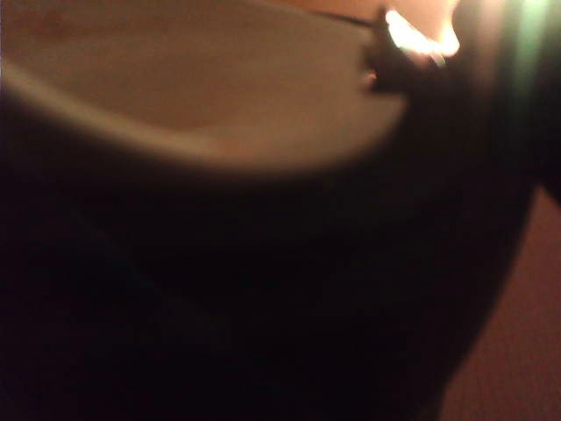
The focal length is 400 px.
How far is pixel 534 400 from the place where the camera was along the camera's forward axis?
0.218 metres
